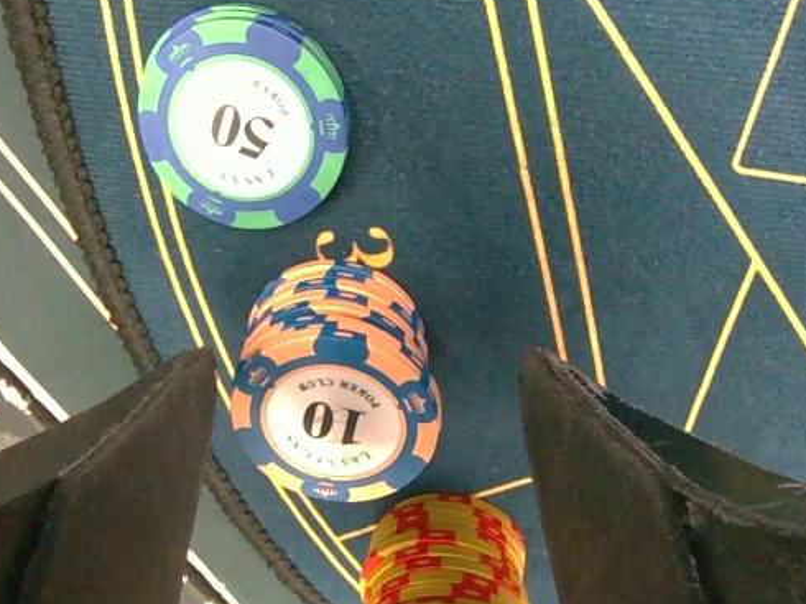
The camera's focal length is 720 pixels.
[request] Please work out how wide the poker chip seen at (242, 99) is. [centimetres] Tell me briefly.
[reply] Around 4.0 centimetres, I'd say.
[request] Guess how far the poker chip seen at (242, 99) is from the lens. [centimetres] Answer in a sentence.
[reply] I'd estimate 12.9 centimetres.
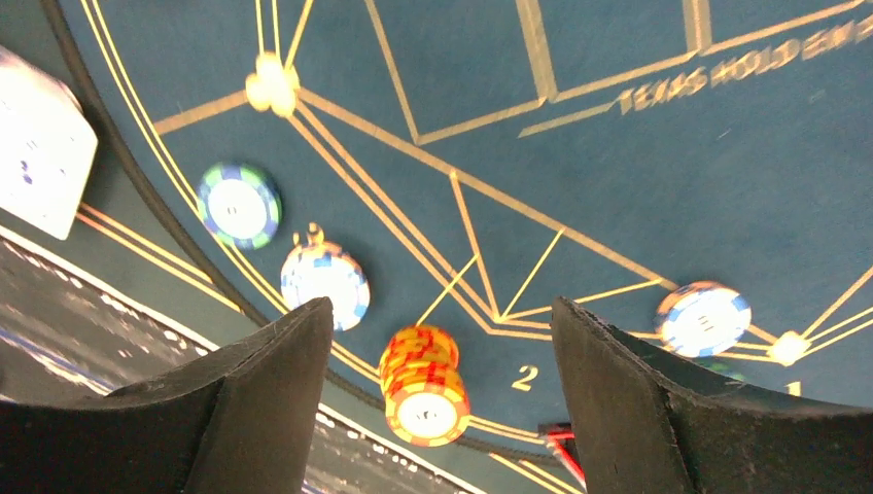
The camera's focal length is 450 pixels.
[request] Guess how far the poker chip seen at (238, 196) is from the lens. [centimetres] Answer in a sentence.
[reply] I'd estimate 21.0 centimetres.
